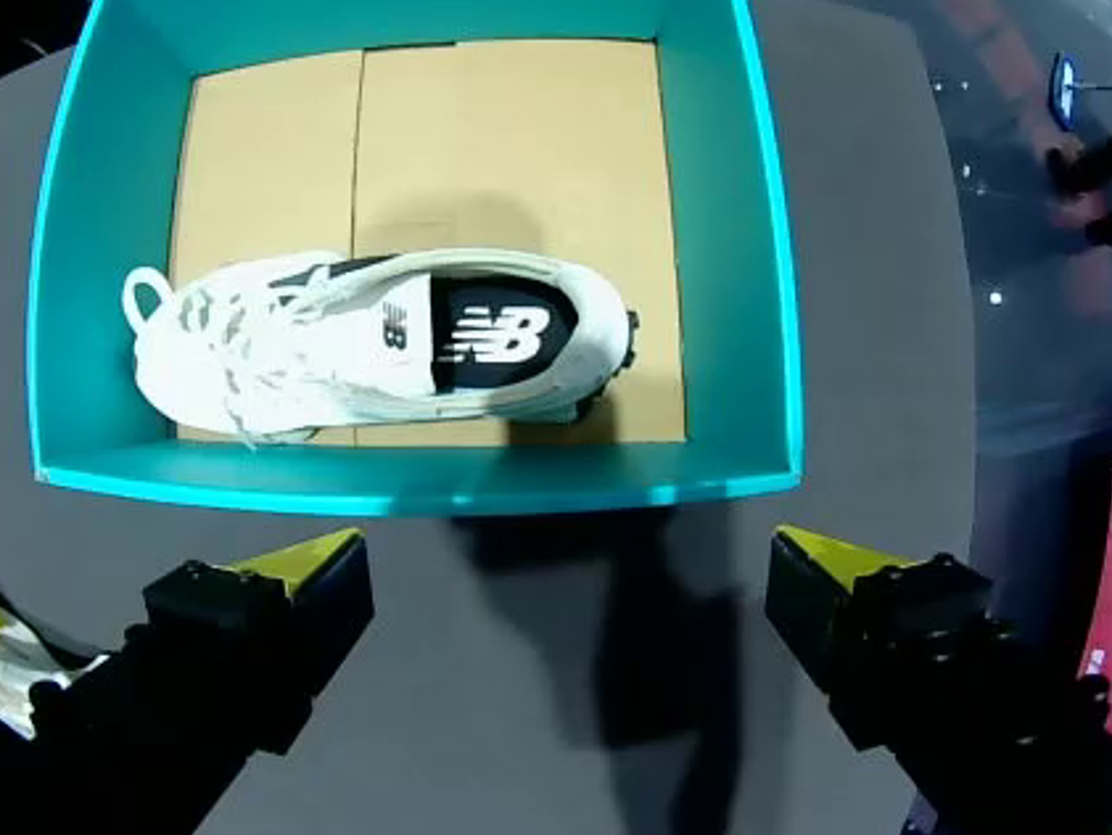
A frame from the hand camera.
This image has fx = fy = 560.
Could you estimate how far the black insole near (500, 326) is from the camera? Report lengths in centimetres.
29.8
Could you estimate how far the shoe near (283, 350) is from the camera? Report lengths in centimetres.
24.0
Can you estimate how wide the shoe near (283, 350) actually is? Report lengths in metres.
0.071
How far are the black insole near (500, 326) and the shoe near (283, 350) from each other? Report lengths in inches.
4.5
